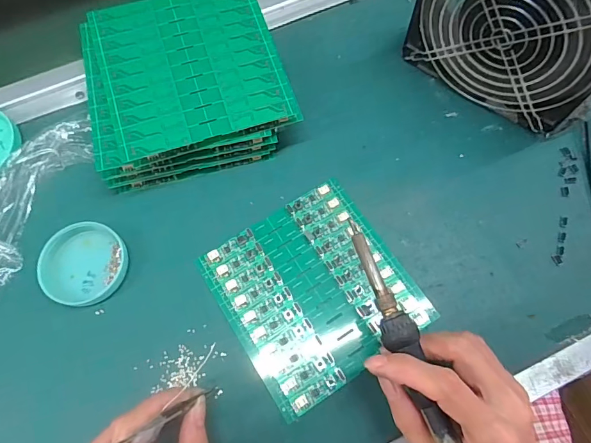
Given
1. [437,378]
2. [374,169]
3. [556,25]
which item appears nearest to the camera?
[437,378]

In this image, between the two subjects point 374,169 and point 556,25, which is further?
point 374,169

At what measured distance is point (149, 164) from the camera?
1.079 feet

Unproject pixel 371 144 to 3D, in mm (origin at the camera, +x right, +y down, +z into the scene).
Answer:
(66, -67, 366)

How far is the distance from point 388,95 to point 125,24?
23.3 cm

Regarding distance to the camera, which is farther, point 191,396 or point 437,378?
point 191,396

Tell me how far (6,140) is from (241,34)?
0.741 feet

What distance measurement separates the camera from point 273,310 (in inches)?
12.48

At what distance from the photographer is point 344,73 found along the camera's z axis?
39.1 cm

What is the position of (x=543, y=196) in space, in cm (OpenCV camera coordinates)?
(20.9, -2.1, 35.0)

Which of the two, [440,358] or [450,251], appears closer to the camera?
[440,358]

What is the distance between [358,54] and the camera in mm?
398

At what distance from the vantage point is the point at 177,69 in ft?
1.077

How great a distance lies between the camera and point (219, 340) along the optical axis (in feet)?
1.023

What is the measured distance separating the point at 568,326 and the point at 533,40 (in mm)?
211

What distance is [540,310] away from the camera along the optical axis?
0.318m

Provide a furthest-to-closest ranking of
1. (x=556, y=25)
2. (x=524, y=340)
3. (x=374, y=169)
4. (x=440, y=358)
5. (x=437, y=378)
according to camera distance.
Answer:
1. (x=374, y=169)
2. (x=524, y=340)
3. (x=556, y=25)
4. (x=440, y=358)
5. (x=437, y=378)

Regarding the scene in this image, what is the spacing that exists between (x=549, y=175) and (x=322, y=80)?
21.5 cm

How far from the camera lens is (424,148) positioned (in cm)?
36.6

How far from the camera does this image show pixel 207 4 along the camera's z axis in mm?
348

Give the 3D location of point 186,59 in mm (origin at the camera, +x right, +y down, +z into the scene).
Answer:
(-87, -129, 331)

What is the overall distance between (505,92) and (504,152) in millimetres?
50

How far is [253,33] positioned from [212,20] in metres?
0.036
